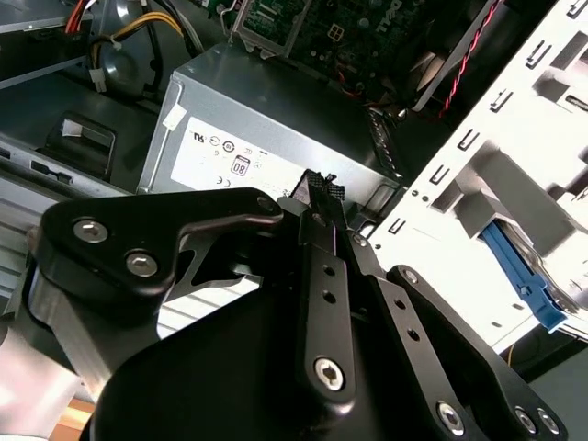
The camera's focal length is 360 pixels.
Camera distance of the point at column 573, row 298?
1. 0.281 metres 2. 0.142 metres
1

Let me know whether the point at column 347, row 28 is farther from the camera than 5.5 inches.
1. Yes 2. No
1

